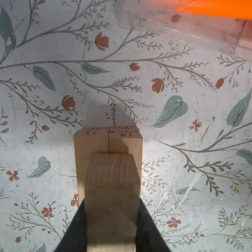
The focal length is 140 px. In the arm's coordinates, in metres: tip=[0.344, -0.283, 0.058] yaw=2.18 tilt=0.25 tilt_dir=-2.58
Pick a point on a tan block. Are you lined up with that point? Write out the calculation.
Tan block: at (112, 185)
Going straight down, the gripper lands at: (109, 208)
Offset right in the image ≈ 0.000 m
Offset up in the image ≈ 0.027 m
Image right, in the arm's axes = (cos(yaw), sin(yaw)) = (cos(2.18), sin(2.18)) = (-0.572, 0.820)
Image up, in the arm's axes = (-sin(yaw), cos(yaw)) = (-0.820, -0.572)
Move = offset right × image right + offset up × image up = 0.000 × (-0.572, 0.820) + 0.027 × (-0.820, -0.572) = (-0.022, -0.015) m
Target = tip + move = (0.344, -0.283) + (-0.022, -0.015) = (0.322, -0.298) m
Distance to move = √((-0.022)² + (-0.015)²) = 0.027 m
Lined up (within 0.02 m)? 0.027 ≥ 0.02, so no
